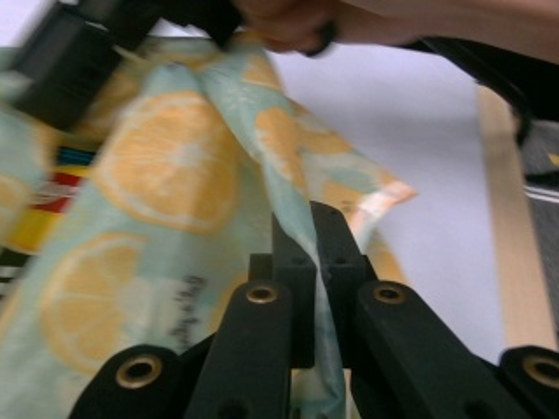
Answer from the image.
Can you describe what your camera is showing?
My black gripper fingers are holding part of a light blue-green bag printed with orange citrus slices, above a white tabletop, with a hand and another black device near the top.
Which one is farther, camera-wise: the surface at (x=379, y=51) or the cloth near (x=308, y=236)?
The surface at (x=379, y=51).
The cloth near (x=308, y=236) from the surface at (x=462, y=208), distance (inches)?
Around 7.0 inches.
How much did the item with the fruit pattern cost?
I can't tell from the photo.
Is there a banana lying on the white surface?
No, there isn't.
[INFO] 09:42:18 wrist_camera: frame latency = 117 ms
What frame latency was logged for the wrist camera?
117 ms
